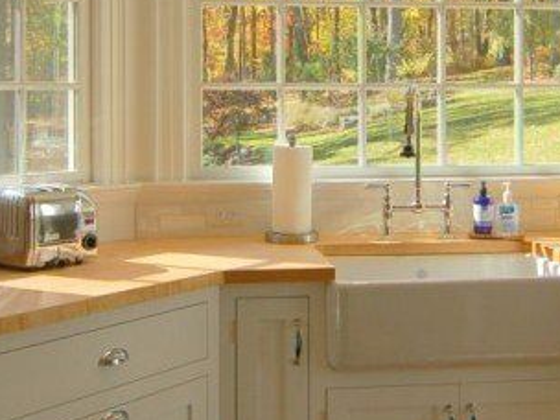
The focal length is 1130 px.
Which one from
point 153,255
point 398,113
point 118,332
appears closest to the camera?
point 118,332

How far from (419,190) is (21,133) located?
1224mm

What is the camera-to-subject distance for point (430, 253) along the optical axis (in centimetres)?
344

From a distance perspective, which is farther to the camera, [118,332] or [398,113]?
[398,113]

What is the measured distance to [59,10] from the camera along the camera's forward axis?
3.44 metres

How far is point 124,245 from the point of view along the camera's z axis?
3.41 meters

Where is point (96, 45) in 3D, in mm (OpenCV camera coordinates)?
(-553, -500, 3485)

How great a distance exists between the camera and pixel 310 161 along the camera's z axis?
11.2 feet

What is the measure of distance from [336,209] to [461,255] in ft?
1.45

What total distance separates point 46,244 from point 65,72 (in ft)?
2.34

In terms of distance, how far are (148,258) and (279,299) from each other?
1.35ft

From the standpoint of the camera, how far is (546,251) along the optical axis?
130 inches

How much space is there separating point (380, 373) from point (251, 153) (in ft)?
3.32

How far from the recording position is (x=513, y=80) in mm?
3789

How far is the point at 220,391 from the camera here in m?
2.95

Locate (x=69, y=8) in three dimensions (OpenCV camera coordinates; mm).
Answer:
(-631, -606, 3461)

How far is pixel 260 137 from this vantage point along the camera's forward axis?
3716mm

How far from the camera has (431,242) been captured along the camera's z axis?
3441 millimetres

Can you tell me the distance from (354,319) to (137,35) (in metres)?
1.23

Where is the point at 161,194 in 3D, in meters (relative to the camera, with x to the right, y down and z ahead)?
(-0.37, -0.05, 3.56)

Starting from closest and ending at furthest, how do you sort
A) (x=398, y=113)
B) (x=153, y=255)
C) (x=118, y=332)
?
1. (x=118, y=332)
2. (x=153, y=255)
3. (x=398, y=113)

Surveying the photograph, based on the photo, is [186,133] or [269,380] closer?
[269,380]
